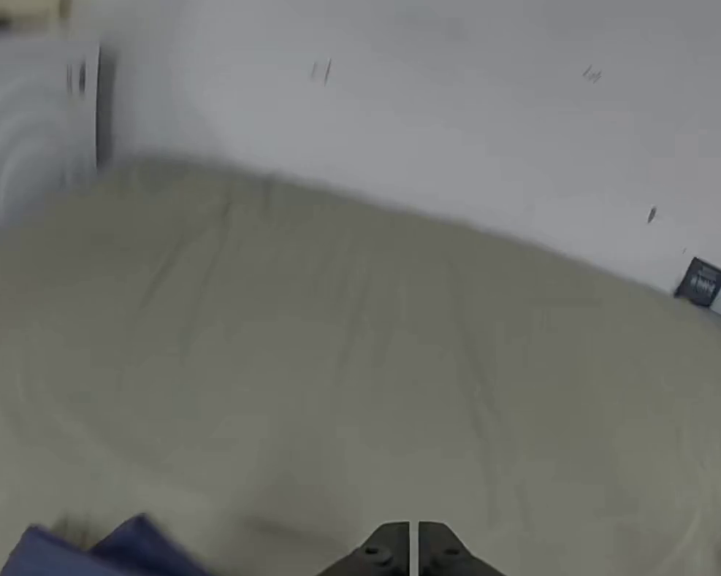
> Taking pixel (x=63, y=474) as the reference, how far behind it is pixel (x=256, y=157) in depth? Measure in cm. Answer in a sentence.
I'd say 80.5 centimeters.
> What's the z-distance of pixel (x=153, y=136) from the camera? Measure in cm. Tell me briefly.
Around 116.4 centimeters.
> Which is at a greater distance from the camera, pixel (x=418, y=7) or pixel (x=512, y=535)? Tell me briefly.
Probably pixel (x=418, y=7).
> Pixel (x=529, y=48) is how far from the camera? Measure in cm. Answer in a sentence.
The camera is 86.8 centimeters from pixel (x=529, y=48).
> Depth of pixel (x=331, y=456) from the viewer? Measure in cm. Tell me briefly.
Looks like 41.8 centimeters.
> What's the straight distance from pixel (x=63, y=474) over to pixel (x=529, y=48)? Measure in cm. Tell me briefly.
Somewhere around 117.9 centimeters.
